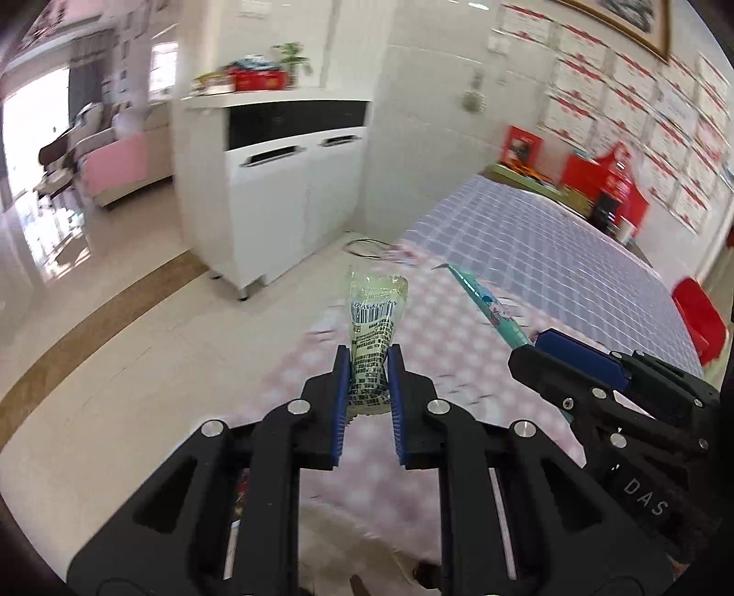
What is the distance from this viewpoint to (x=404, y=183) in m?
1.472

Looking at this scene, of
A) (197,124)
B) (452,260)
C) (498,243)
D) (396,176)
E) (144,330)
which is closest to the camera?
(452,260)

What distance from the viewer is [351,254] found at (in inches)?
63.42

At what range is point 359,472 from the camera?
166 mm

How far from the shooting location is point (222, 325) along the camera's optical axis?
42.00 inches

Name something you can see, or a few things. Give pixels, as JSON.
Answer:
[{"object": "pale wrapper", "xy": [373, 339]}]

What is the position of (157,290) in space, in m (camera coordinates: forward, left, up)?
(1.119, 1.052, -0.039)

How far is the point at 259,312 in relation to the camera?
3.820 ft

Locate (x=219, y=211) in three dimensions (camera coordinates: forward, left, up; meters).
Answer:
(0.935, 0.563, 0.267)

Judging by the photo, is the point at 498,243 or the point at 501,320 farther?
the point at 498,243

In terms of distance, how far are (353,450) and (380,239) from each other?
160.9 centimetres

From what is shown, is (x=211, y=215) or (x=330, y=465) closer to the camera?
(x=330, y=465)

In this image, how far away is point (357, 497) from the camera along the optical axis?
15.1 centimetres

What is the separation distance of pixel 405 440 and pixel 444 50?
1.513 m

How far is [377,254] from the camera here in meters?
1.656

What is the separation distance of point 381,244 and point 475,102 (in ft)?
3.313

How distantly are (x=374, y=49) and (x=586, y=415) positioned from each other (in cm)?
163.1

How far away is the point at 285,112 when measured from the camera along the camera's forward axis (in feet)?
2.854
